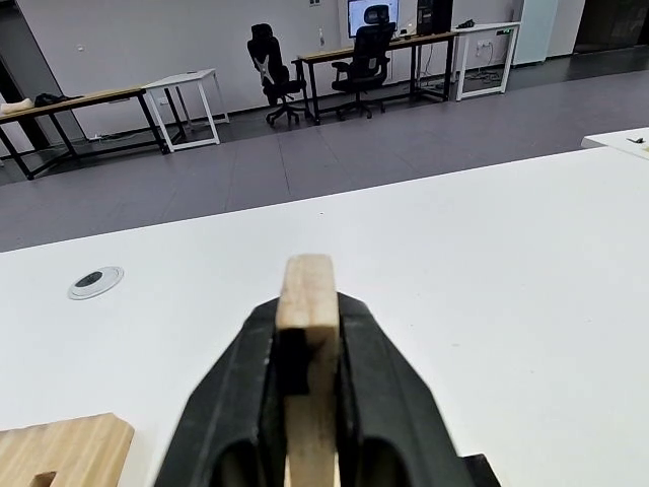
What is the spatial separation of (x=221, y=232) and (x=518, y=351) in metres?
0.323

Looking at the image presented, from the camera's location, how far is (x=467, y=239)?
30.1cm

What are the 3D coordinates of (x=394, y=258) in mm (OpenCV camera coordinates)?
(74, -12, 296)

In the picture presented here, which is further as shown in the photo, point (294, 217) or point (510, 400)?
point (294, 217)

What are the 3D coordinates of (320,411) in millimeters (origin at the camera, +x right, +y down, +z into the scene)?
(1, 33, 73)

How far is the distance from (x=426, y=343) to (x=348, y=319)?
168 millimetres

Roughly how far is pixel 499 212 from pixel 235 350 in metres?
0.347

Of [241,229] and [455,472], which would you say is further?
[241,229]

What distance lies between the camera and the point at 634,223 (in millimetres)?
288

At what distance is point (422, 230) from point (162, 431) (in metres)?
0.283

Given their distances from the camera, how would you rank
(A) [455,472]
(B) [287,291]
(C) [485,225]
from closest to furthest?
(A) [455,472] < (B) [287,291] < (C) [485,225]

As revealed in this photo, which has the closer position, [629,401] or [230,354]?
[230,354]

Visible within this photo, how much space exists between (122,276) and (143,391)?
0.169m

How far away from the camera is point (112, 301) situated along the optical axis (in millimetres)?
311

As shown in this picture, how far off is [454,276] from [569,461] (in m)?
0.145

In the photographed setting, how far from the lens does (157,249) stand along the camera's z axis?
37.3 cm

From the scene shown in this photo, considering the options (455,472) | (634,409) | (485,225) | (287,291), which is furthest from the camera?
(485,225)

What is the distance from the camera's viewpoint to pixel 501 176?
0.396 metres

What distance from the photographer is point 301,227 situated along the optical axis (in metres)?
0.361

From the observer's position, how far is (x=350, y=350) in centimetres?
6.5

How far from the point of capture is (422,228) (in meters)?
0.325

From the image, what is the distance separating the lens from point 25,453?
16.4cm

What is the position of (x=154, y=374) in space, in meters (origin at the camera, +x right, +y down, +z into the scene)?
(-0.124, 0.078, 0.233)
